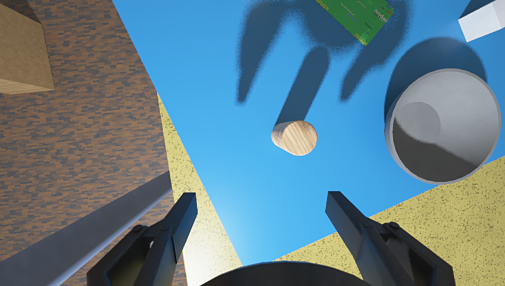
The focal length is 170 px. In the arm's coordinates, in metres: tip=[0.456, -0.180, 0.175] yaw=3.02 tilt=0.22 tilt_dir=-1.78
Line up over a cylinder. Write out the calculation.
Cylinder: at (295, 137)
Going straight down, the gripper lands at: (256, 175)
Error right in the picture ≈ 0.029 m
Error up in the picture ≈ 0.051 m
Picture right, in the arm's axes = (cos(yaw), sin(yaw)) = (cos(3.02), sin(3.02)) = (-0.993, 0.121)
Picture up, in the arm's axes = (-sin(yaw), cos(yaw)) = (-0.121, -0.993)
Move = error right × picture right + error up × picture up = 0.029 × (-0.993, 0.121) + 0.051 × (-0.121, -0.993) = (-0.035, -0.047) m
Goal = tip + move = (0.456, -0.180) + (-0.035, -0.047) = (0.421, -0.227) m
Length of the move = √((-0.035)² + (-0.047)²) = 0.059 m
Lined up to begin with (within 0.02 m)? 0.059 ≥ 0.02, so no
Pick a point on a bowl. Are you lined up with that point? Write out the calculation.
Bowl: at (443, 126)
Going straight down, the gripper lands at: (256, 175)
Error right in the picture ≈ 0.234 m
Error up in the picture ≈ 0.062 m
Picture right, in the arm's axes = (cos(yaw), sin(yaw)) = (cos(3.02), sin(3.02)) = (-0.993, 0.121)
Picture up, in the arm's axes = (-sin(yaw), cos(yaw)) = (-0.121, -0.993)
Move = error right × picture right + error up × picture up = 0.234 × (-0.993, 0.121) + 0.062 × (-0.121, -0.993) = (-0.240, -0.033) m
Goal = tip + move = (0.456, -0.180) + (-0.240, -0.033) = (0.216, -0.213) m
Length of the move = √((-0.240)² + (-0.033)²) = 0.242 m
Lined up (within 0.02 m)? 0.242 ≥ 0.02, so no
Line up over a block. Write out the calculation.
Block: at (483, 20)
Going straight down, the gripper lands at: (256, 175)
Error right in the picture ≈ 0.253 m
Error up in the picture ≈ 0.179 m
Picture right, in the arm's axes = (cos(yaw), sin(yaw)) = (cos(3.02), sin(3.02)) = (-0.993, 0.121)
Picture up, in the arm's axes = (-sin(yaw), cos(yaw)) = (-0.121, -0.993)
Move = error right × picture right + error up × picture up = 0.253 × (-0.993, 0.121) + 0.179 × (-0.121, -0.993) = (-0.273, -0.147) m
Goal = tip + move = (0.456, -0.180) + (-0.273, -0.147) = (0.183, -0.327) m
Length of the move = √((-0.273)² + (-0.147)²) = 0.310 m
Lined up to begin with (within 0.02 m)? 0.310 ≥ 0.02, so no
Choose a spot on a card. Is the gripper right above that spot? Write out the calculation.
Card: at (359, 16)
Going straight down, the gripper lands at: (256, 175)
Error right in the picture ≈ 0.123 m
Error up in the picture ≈ 0.192 m
Picture right, in the arm's axes = (cos(yaw), sin(yaw)) = (cos(3.02), sin(3.02)) = (-0.993, 0.121)
Picture up, in the arm's axes = (-sin(yaw), cos(yaw)) = (-0.121, -0.993)
Move = error right × picture right + error up × picture up = 0.123 × (-0.993, 0.121) + 0.192 × (-0.121, -0.993) = (-0.145, -0.176) m
Goal = tip + move = (0.456, -0.180) + (-0.145, -0.176) = (0.311, -0.356) m
Length of the move = √((-0.145)² + (-0.176)²) = 0.228 m
Lined up (within 0.02 m)? 0.228 ≥ 0.02, so no
